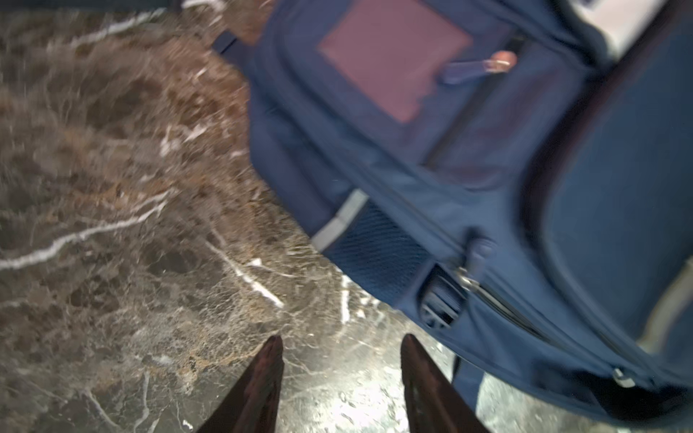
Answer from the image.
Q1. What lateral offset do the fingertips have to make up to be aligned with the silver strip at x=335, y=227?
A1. 4 mm to the left

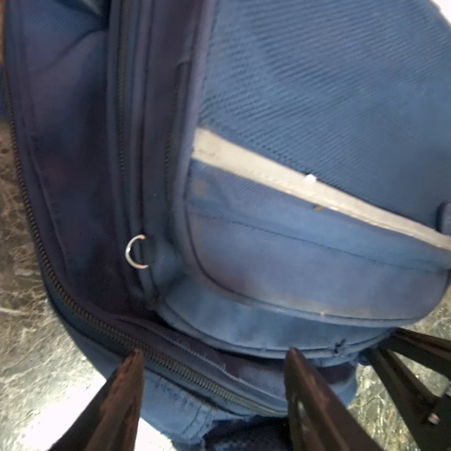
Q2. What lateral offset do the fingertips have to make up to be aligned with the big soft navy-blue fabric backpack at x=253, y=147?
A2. 14 mm to the right

